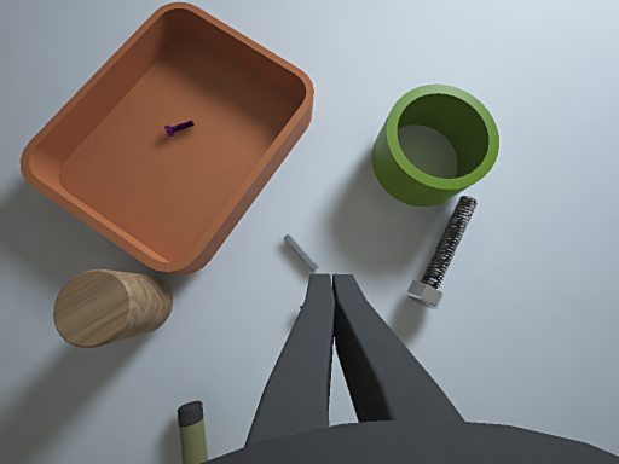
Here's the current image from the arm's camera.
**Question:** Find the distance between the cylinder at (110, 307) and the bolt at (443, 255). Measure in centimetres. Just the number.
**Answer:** 24.8

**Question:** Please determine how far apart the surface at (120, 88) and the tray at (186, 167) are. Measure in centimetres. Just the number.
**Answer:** 9.7

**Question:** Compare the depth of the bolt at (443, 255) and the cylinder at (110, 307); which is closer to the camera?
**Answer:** cylinder

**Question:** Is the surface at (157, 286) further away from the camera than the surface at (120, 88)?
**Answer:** no

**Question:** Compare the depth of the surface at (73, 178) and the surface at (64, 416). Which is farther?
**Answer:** surface at (73, 178)

